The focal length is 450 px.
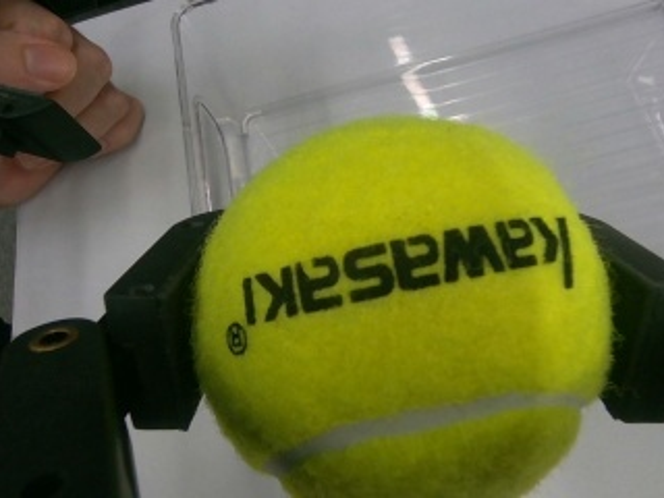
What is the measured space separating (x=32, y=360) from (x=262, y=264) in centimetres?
3.6

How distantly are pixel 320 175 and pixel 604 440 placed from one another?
0.188m

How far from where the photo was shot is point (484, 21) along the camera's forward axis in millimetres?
252

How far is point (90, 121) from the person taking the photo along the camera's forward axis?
23.1 centimetres

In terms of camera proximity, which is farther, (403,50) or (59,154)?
(403,50)

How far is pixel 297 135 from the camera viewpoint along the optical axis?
25.1cm

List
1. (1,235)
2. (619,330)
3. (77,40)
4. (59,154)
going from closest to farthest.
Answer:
(619,330)
(59,154)
(77,40)
(1,235)

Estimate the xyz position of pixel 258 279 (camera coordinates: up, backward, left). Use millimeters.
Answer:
(-4, -63, 10)

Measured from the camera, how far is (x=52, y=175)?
0.270 meters

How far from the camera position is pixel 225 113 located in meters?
0.264

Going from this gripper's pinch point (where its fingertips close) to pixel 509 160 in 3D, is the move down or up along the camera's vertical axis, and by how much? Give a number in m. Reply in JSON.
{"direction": "up", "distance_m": 0.020}

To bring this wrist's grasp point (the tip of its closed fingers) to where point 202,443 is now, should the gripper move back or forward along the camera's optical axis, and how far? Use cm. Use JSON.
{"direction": "forward", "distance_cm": 10.2}

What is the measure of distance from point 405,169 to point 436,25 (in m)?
0.231

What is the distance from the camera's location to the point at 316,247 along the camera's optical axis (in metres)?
0.062

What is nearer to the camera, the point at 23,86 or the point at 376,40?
the point at 23,86

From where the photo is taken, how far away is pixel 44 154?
13.8 cm

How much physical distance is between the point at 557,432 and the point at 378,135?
0.050 m

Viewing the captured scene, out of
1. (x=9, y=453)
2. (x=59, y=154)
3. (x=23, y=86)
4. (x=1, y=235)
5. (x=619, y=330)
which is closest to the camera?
(x=9, y=453)

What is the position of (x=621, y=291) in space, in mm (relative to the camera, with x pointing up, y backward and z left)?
(-7, -75, -50)

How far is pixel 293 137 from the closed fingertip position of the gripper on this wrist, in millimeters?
159

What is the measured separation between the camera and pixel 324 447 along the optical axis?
61mm

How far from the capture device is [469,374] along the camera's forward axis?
5.7 centimetres

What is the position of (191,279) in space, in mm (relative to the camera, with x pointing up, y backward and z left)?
(-5, -79, 24)

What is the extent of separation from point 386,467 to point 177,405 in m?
0.037

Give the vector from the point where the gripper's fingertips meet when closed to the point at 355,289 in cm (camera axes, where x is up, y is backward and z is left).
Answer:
(0.1, 5.3, 1.1)

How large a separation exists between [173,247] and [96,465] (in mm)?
42
